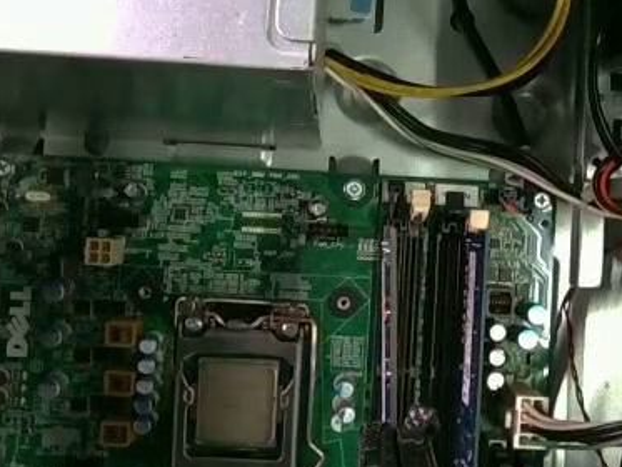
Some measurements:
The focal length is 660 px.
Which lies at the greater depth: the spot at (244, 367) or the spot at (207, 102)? spot at (244, 367)
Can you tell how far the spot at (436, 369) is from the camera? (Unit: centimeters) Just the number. 25
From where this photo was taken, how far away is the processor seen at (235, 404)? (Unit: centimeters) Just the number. 25
